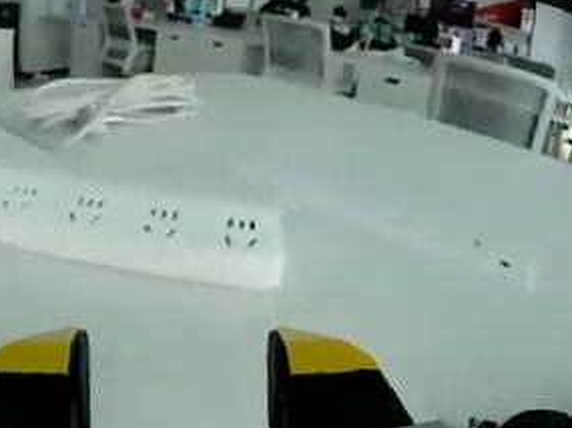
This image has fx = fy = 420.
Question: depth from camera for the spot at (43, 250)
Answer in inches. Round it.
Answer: 9 in

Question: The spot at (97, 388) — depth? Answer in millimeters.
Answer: 149 mm

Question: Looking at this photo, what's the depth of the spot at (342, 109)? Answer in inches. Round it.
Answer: 32 in

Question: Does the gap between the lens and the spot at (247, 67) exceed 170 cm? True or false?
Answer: True

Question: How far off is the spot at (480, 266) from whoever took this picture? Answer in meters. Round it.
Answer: 0.31 m

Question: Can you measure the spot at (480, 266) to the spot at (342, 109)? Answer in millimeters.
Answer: 569 mm

